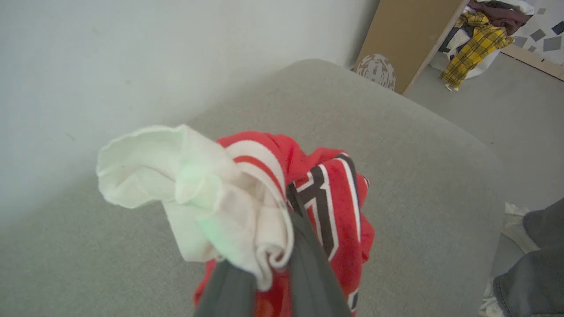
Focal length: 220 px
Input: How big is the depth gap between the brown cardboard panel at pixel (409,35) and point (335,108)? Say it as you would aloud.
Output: thirty-eight centimetres
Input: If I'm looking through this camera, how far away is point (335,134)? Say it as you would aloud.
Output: thirty-three centimetres
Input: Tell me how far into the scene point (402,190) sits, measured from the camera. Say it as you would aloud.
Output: twenty-nine centimetres
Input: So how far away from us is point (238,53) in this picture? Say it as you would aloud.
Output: fifty-five centimetres
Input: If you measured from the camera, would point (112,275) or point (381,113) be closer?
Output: point (112,275)
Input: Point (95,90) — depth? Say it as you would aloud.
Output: thirty-six centimetres
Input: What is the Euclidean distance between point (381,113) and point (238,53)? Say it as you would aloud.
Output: thirty-eight centimetres
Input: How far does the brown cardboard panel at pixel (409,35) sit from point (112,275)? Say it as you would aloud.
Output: ninety-nine centimetres
